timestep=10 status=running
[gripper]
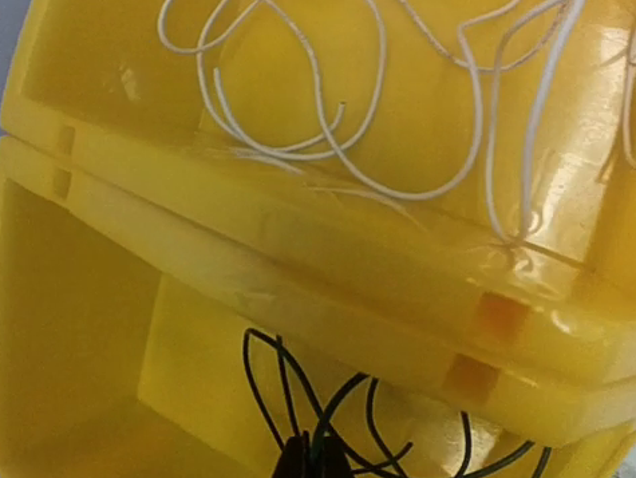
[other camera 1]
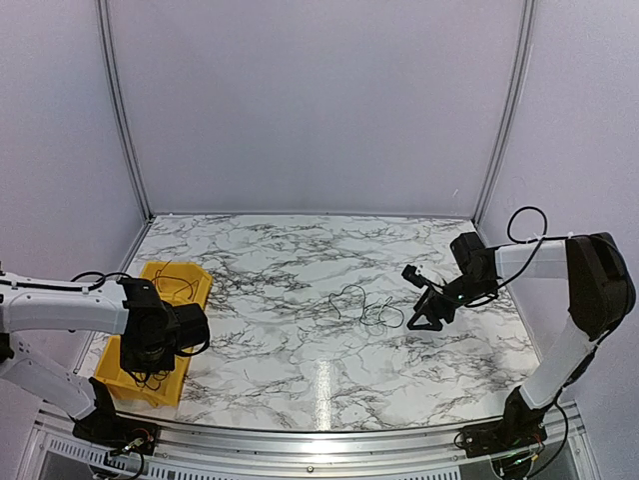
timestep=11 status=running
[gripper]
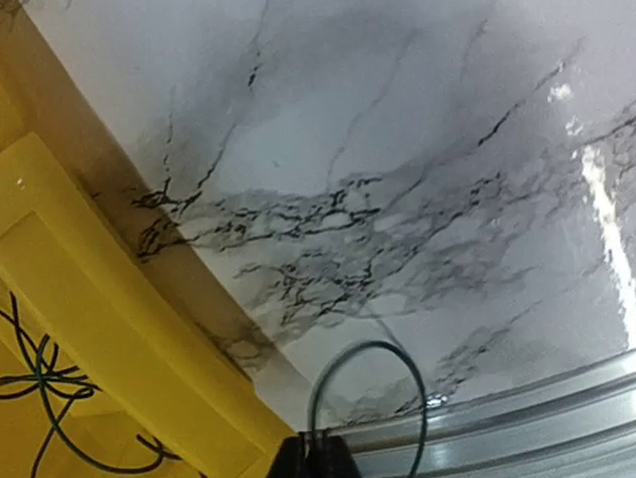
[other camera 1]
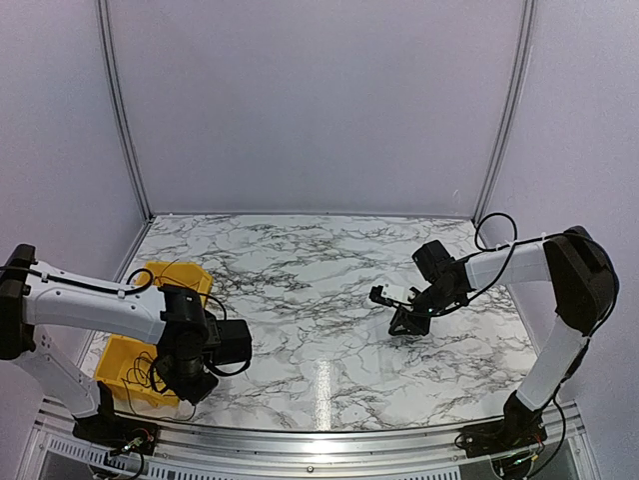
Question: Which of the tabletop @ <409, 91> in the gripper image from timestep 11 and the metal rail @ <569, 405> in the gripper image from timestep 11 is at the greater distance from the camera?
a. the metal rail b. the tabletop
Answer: a

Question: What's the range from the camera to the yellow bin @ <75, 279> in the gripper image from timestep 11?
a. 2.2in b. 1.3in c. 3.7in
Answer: c

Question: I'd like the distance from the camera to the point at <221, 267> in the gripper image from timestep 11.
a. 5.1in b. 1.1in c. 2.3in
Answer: a

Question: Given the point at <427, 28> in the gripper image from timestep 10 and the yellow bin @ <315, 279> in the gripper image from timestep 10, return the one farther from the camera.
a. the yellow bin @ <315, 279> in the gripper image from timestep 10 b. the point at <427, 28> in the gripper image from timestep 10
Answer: b

